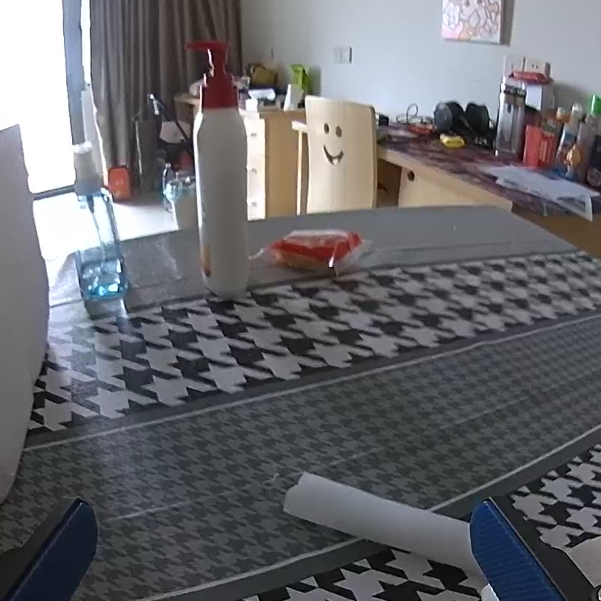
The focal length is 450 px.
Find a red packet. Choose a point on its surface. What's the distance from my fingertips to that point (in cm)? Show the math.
Where the fingertips would meet: at (281, 485), depth: about 13.1 cm
Red packet: at (315, 249), depth: about 38.1 cm
Forward = object depth - fingertip depth = 38.1 - 13.1 = 25.0 cm
Right of the fingertips: about 2.9 cm
Down from the fingertips: about -13.6 cm
Total distance = sqrt(forward^2 + right^2 + down^2) = sqrt(25.0^2 + 2.9^2 + (-13.6)^2) = 28.6 cm
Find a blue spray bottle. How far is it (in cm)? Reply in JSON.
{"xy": [98, 253], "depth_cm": 33.4}
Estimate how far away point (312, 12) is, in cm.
194.6
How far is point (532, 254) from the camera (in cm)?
46.2
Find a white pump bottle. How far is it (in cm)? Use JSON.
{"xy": [221, 172], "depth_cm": 29.6}
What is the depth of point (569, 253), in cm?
48.3
